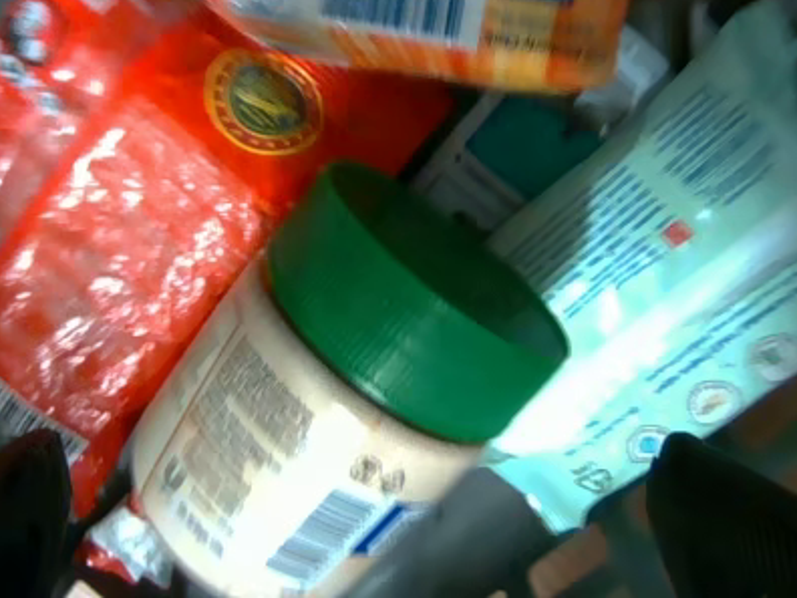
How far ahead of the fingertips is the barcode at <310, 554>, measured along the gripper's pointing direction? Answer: about 0.017 m
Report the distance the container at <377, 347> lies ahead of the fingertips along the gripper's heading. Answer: about 0.024 m
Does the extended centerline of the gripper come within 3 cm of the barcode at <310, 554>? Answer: no
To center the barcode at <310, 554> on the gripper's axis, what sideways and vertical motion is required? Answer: 0.008 m to the left; 0.041 m down
